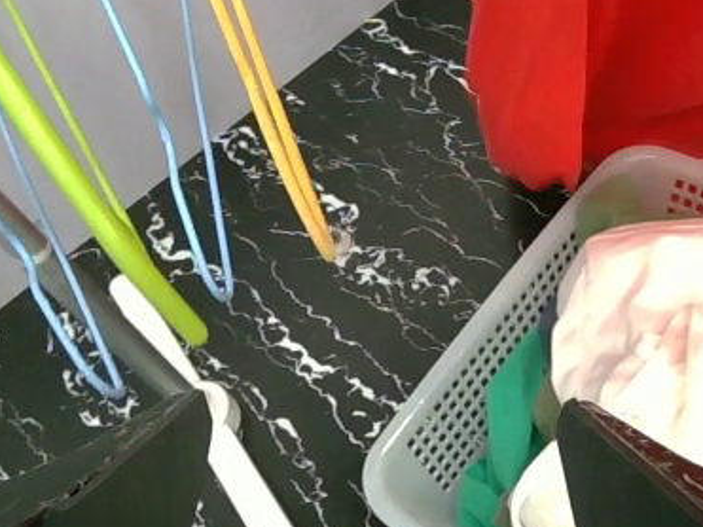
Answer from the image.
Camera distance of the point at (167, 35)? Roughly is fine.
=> Approximately 75 cm.
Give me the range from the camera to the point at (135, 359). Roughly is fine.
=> 54 cm, roughly.
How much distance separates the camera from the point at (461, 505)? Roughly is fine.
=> Maybe 52 cm.
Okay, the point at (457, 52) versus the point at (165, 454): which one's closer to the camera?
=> The point at (165, 454) is nearer.
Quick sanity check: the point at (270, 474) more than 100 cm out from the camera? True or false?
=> False
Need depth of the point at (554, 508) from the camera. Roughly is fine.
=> Its depth is about 35 cm.
